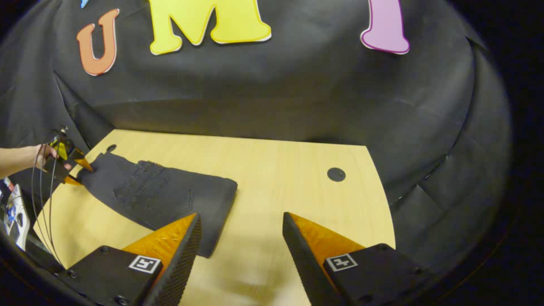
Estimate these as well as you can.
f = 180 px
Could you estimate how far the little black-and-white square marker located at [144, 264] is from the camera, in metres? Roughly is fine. Approx. 0.06 metres.
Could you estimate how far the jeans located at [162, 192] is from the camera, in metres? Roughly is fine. Approx. 0.37 metres.
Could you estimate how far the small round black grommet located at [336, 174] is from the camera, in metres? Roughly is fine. Approx. 0.51 metres.
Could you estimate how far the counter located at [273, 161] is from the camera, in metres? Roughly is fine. Approx. 0.55 metres.
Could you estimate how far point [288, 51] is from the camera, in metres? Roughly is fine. Approx. 0.36 metres.
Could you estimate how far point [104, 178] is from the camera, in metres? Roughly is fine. Approx. 0.41 metres.
